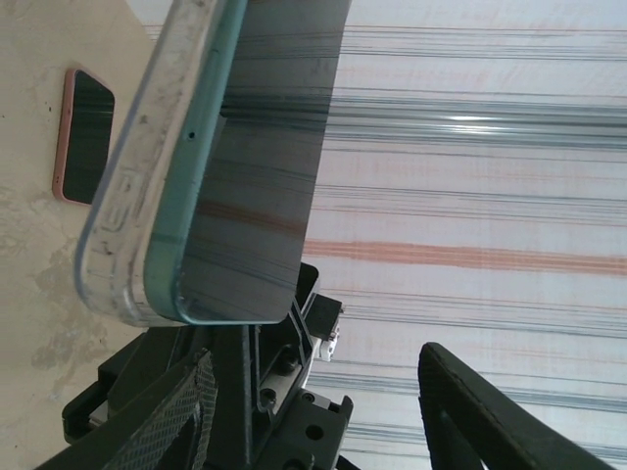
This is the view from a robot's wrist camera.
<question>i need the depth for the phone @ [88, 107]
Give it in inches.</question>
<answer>17.3</answer>
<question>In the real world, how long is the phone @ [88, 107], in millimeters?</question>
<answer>149</answer>
